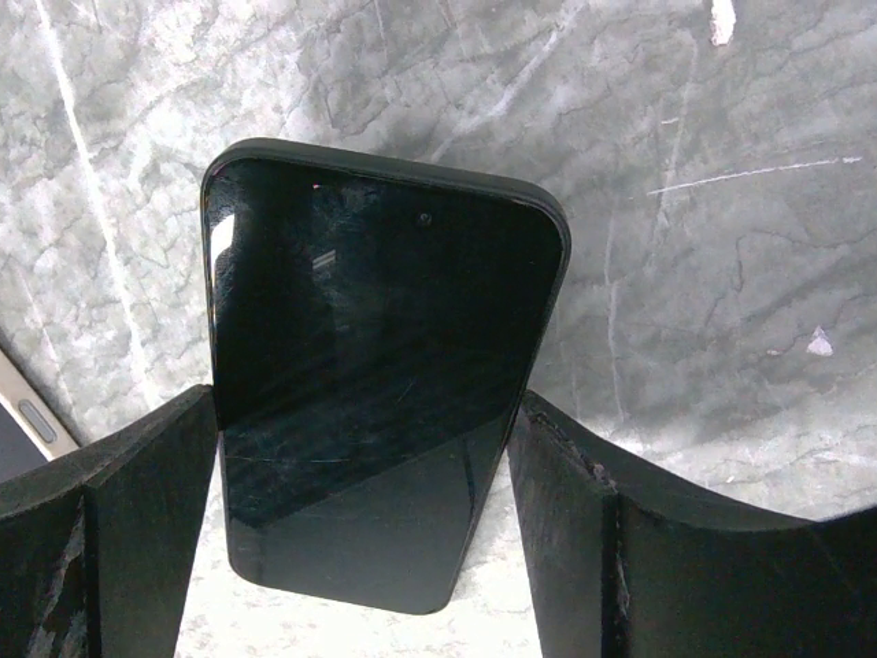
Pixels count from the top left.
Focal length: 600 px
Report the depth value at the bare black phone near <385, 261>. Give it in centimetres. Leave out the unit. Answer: 11.4
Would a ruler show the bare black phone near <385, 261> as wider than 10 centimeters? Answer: nope
